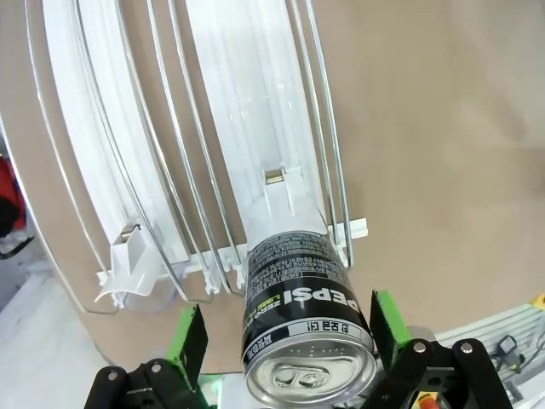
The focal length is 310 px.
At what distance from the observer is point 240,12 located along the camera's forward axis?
17.5 cm

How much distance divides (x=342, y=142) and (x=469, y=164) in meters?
0.123

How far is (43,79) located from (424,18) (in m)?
0.304

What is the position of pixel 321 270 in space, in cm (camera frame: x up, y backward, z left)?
(-2.3, -13.7, -1.9)

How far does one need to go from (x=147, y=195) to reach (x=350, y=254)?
0.176m

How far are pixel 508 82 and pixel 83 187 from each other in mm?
384

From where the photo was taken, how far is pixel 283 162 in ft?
0.726

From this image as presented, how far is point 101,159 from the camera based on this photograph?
0.693 feet

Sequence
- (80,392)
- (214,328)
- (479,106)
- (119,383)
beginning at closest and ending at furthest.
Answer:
1. (119,383)
2. (479,106)
3. (214,328)
4. (80,392)

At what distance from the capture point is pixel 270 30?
0.597 ft

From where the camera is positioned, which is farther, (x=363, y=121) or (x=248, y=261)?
(x=363, y=121)

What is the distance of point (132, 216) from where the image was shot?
0.764 ft

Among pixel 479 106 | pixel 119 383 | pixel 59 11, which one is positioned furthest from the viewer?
pixel 479 106

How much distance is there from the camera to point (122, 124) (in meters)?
0.202

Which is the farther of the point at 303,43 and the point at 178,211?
the point at 178,211

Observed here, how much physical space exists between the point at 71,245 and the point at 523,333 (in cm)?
92.7

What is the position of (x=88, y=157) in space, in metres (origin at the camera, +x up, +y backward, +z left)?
(0.050, -0.209, 0.152)

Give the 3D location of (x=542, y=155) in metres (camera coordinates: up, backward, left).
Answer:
(0.068, -0.234, -0.277)

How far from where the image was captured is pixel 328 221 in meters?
0.250

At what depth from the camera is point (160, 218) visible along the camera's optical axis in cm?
23.5

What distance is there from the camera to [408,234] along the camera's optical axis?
0.857ft

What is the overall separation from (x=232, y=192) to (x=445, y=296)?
253 millimetres

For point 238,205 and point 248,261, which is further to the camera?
point 238,205
